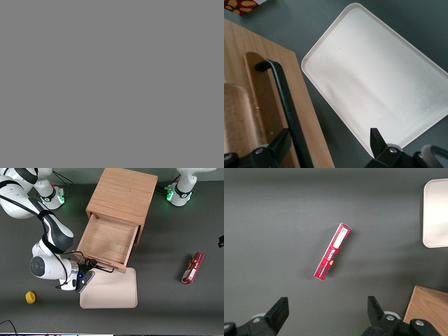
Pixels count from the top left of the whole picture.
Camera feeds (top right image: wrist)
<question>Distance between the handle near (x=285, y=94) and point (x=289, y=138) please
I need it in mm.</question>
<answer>I get 47 mm.</answer>
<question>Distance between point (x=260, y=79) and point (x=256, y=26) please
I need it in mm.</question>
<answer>I get 491 mm.</answer>
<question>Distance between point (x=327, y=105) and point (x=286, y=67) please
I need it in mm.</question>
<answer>I get 205 mm.</answer>
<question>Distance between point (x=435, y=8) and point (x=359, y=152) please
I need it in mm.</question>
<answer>I get 410 mm.</answer>
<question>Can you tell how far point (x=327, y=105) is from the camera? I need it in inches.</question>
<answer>16.2 in from the camera.</answer>
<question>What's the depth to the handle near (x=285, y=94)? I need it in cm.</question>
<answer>Roughly 15.4 cm.</answer>
